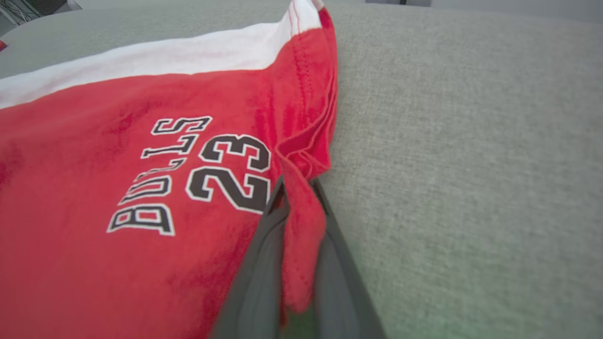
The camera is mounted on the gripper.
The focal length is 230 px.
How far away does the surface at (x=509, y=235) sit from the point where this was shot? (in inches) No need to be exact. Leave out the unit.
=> 3
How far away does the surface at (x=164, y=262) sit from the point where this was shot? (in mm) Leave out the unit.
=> 73
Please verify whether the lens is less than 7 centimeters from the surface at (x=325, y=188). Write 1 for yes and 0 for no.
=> 0
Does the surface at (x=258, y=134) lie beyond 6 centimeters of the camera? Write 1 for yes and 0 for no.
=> 1
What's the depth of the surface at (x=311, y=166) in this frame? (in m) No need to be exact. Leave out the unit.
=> 0.09
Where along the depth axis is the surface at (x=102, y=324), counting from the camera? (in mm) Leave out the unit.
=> 68
